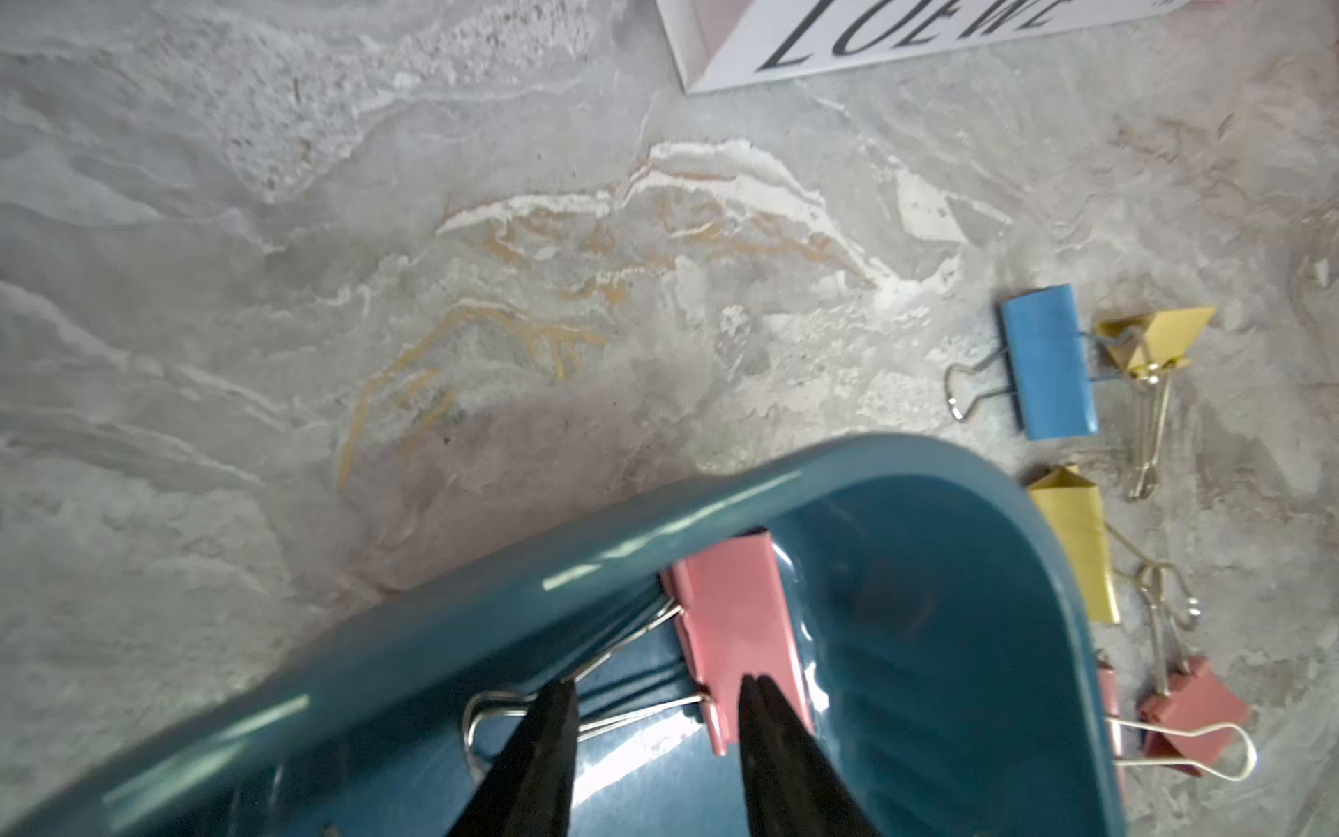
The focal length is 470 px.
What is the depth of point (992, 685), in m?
0.10
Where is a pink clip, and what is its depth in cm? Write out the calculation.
Location: (731, 614)
Endpoints: (686, 659), (792, 626)
Apparent size = √((792 − 686)² + (659 − 626)²) = 111 px
Physical size ≈ 2.7 cm
Depth = focal length × physical size / apparent size = 470 × 2.7 / 111 = 11.4 cm
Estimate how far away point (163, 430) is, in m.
0.08
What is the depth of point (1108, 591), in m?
0.17
